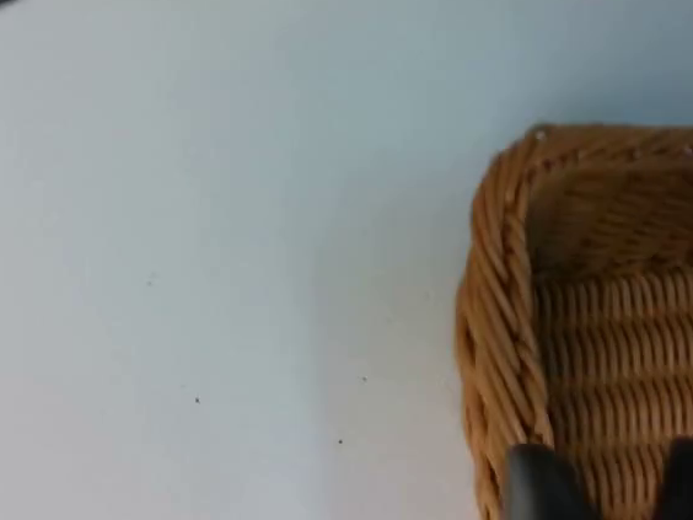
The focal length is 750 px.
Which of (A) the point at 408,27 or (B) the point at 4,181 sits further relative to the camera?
(A) the point at 408,27

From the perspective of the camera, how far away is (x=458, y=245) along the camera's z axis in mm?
282

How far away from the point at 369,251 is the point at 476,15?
4.48 inches

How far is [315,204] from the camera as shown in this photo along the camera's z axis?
26.8cm

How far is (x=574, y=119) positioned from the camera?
1.041 ft

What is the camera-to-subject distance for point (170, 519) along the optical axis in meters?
0.231

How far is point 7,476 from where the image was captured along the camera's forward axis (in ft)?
0.719

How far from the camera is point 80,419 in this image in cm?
22.8

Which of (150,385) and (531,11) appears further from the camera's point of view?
(531,11)

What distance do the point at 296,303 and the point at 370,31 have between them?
11.1cm

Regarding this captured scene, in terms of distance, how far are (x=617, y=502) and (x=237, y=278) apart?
155 mm

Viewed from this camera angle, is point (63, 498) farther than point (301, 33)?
No

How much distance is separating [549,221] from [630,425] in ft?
0.271

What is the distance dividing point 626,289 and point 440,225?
75mm

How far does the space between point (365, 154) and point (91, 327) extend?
11.5 centimetres

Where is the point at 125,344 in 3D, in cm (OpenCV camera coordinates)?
(-7.0, 2.7, 23.7)

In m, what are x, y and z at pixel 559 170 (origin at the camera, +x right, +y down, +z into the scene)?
(0.066, -0.028, 0.237)

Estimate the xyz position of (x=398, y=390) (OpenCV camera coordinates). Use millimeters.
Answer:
(18, 45, 261)

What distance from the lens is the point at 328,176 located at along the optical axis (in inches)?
10.74

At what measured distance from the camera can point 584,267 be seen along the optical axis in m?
0.282

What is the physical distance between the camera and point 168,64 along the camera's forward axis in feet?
0.857
